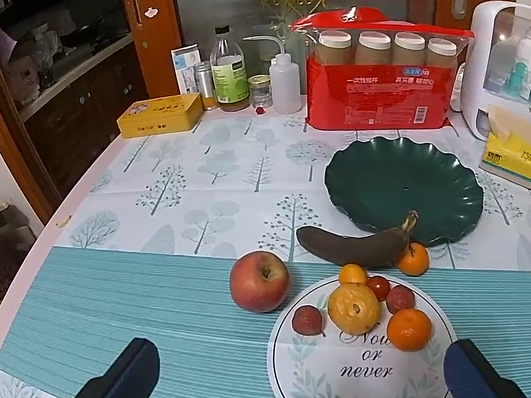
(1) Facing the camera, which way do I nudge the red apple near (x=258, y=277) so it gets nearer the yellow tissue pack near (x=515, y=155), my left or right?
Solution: Left
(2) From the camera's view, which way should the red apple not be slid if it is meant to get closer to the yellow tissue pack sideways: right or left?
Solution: Left
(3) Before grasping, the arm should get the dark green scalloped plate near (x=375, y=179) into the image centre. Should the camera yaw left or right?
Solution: Right
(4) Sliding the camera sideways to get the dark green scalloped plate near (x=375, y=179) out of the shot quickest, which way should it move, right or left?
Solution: Left
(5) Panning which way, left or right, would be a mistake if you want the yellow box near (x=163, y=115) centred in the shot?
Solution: Right
